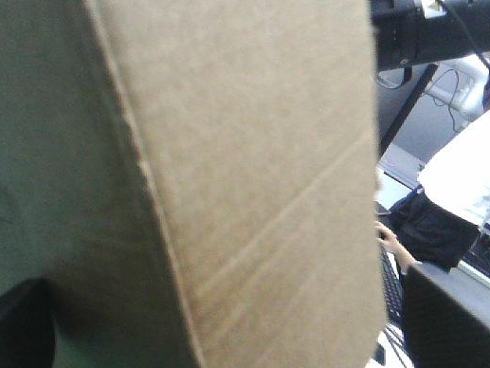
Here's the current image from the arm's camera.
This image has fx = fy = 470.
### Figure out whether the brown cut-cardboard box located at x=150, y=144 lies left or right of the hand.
Confirmed: left.

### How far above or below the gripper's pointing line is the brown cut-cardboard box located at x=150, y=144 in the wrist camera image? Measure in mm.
50 millimetres up.

